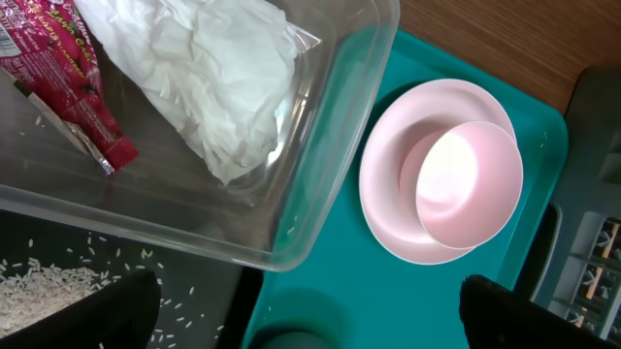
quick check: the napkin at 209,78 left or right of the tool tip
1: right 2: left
2
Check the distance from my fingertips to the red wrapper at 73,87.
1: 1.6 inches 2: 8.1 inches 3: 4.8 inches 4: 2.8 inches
2
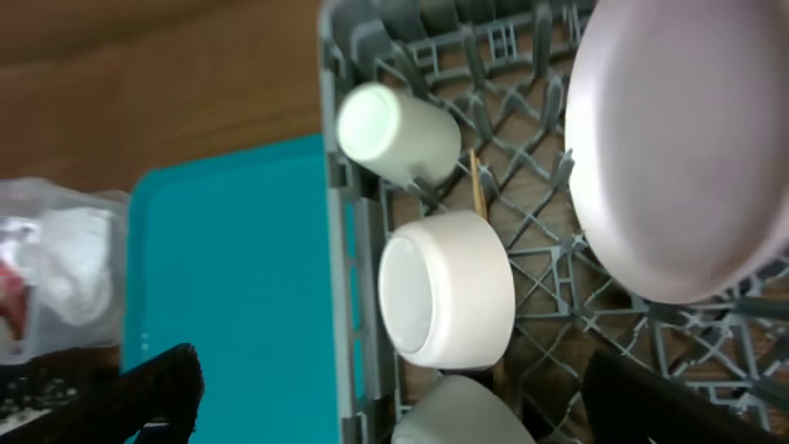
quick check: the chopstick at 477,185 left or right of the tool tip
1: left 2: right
2
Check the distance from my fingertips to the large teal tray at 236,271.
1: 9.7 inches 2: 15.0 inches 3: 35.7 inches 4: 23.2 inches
2
